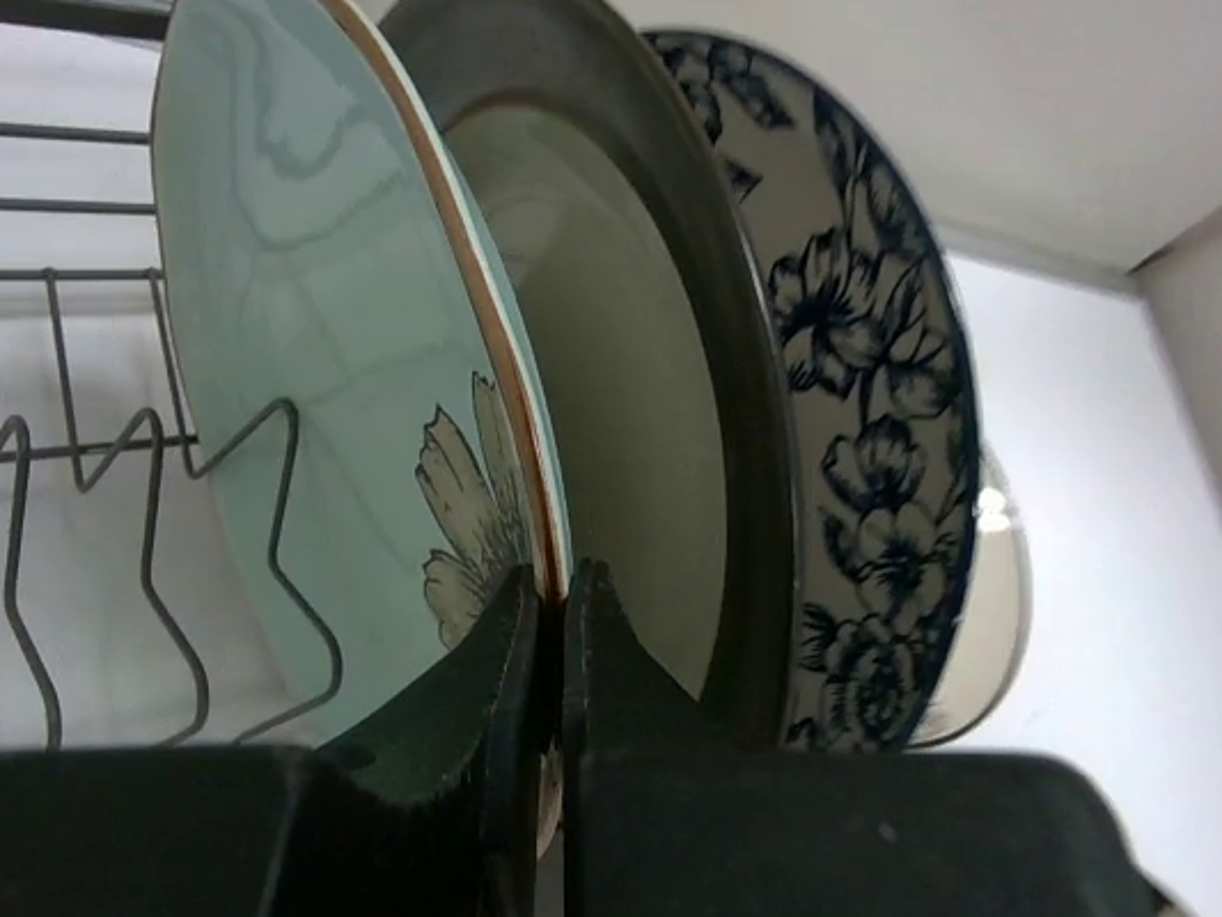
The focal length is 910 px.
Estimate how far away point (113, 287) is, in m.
0.318
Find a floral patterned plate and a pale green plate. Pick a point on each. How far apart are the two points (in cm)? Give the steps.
Floral patterned plate: pixel (863, 367), depth ≈ 20.1 cm
Pale green plate: pixel (290, 301), depth ≈ 20.5 cm
Difference in the image plane ≈ 13.0 cm
Depth difference = 20.5 − 20.1 = 0.4 cm
Distance = √(difference in the image plane² + depth difference²) = √(13.0² + 0.4²) = 13.0 cm
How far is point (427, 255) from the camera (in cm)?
15.7
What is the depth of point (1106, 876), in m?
0.030
